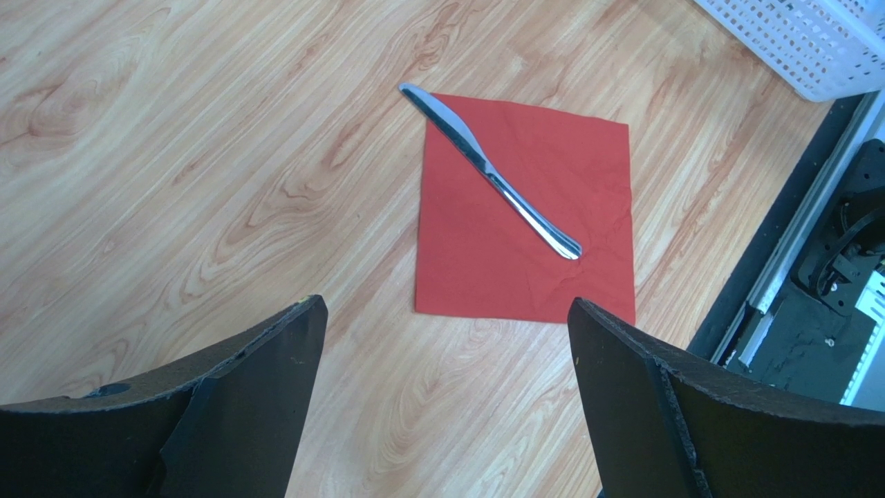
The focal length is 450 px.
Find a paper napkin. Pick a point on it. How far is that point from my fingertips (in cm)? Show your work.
Where the fingertips would meet: pixel (446, 310), depth: about 14.9 cm
Paper napkin: pixel (488, 270), depth: about 39.6 cm
Forward = object depth - fingertip depth = 39.6 - 14.9 = 24.7 cm
Right of the fingertips: about 3.6 cm
Down from the fingertips: about -0.4 cm
Total distance = sqrt(forward^2 + right^2 + down^2) = sqrt(24.7^2 + 3.6^2 + (-0.4)^2) = 25.0 cm
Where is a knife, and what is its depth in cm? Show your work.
Location: (488, 171)
Edges: (411, 84), (577, 258)
Span in the image = sqrt((577 - 411)^2 + (258 - 84)^2) = 240 px
Real span: about 22.1 cm
Distance = focal length * real span / span in the image = 450 * 22.1 / 240 = 41.4 cm
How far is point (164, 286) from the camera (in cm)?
35.2
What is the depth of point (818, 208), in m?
0.47
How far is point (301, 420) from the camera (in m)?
0.12
